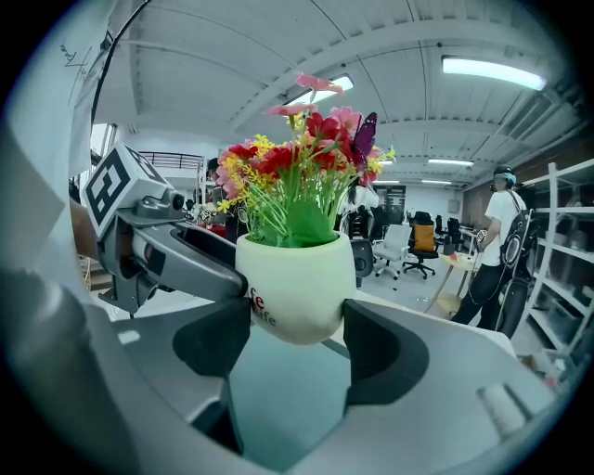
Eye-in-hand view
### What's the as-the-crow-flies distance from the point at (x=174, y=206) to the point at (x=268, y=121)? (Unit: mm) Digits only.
3425

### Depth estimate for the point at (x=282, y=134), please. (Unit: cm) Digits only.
310.7

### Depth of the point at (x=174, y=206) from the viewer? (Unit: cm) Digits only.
13.0

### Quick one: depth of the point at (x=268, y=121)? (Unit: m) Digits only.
2.557

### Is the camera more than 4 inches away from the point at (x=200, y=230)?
yes

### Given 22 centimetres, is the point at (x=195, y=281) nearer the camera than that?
yes

